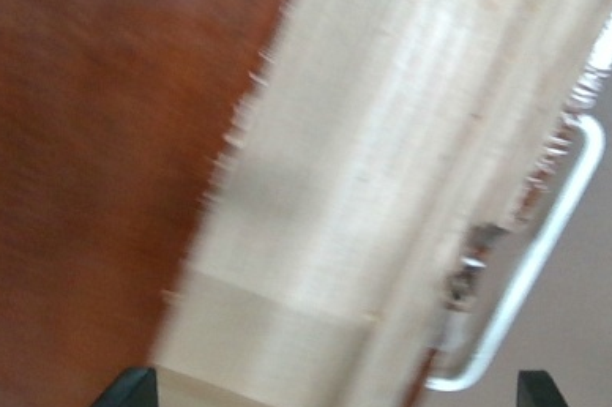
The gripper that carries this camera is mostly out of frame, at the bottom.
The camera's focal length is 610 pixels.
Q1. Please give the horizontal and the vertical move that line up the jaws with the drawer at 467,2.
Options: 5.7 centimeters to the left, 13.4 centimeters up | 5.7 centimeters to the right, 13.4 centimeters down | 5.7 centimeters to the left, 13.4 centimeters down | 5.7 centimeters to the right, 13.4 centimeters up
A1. 5.7 centimeters to the right, 13.4 centimeters up

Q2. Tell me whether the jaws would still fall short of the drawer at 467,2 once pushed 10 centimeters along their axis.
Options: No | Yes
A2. Yes

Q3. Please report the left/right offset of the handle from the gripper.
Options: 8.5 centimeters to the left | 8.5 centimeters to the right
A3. 8.5 centimeters to the right

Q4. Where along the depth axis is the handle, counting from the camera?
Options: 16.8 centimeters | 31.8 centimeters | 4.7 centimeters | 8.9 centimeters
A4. 31.8 centimeters

